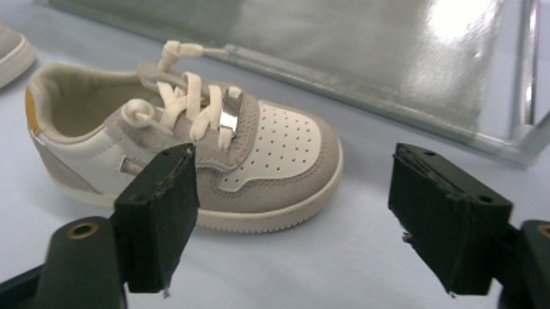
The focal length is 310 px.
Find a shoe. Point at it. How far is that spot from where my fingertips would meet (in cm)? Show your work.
Where the fingertips would meet: at (291, 163), depth ≈ 11.2 cm
Shoe: at (139, 108), depth ≈ 12.9 cm
Ahead = object depth - fingertip depth = 12.9 - 11.2 = 1.7 cm
Right of the fingertips ≈ -6.2 cm
Down from the fingertips ≈ -2.2 cm
Straight-line distance = √(ahead² + right² + down²) = √(1.7² + (-6.2)² + (-2.2)²) = 6.8 cm
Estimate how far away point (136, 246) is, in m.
0.068
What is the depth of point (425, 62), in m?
0.253
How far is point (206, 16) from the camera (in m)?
0.309
